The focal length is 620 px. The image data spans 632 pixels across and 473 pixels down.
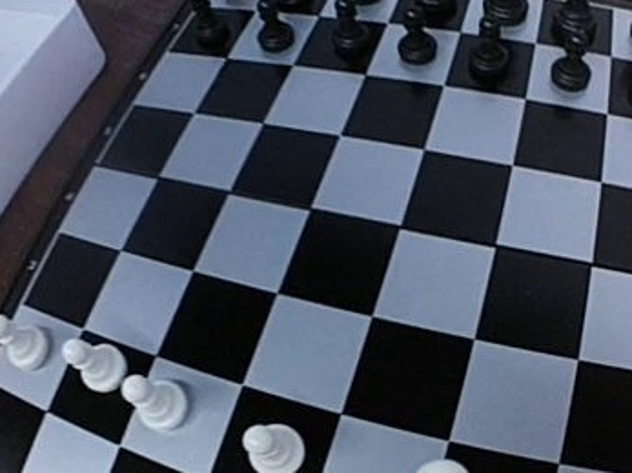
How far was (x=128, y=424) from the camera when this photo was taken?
184 millimetres

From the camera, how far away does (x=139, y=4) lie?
12.57 inches

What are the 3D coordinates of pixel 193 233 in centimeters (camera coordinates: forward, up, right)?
(21.4, 0.1, -4.3)

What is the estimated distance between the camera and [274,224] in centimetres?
21.0

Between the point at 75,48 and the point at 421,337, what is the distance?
0.21 meters

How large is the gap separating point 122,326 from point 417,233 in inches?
4.06

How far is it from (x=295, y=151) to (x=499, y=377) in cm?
10.8

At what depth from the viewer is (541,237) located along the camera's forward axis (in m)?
0.19

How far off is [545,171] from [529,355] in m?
0.07

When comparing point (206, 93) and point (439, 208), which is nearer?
point (439, 208)

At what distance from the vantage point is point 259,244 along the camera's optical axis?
207mm

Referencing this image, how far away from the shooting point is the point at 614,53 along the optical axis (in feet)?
0.72

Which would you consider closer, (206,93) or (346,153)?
(346,153)

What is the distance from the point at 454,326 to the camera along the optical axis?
0.18 meters

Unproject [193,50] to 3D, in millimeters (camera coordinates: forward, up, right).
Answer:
(264, 82, -56)

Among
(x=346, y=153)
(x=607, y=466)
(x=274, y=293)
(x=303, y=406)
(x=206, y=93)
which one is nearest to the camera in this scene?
(x=607, y=466)

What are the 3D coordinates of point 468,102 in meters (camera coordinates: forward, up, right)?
(0.221, 0.050, 0.056)

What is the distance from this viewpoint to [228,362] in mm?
188

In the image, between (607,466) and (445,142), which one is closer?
(607,466)

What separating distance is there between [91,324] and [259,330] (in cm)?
6.1

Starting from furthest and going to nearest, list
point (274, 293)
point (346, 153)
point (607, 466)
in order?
point (346, 153), point (274, 293), point (607, 466)

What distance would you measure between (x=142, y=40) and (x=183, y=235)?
0.14 meters

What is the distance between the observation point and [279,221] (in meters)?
0.21
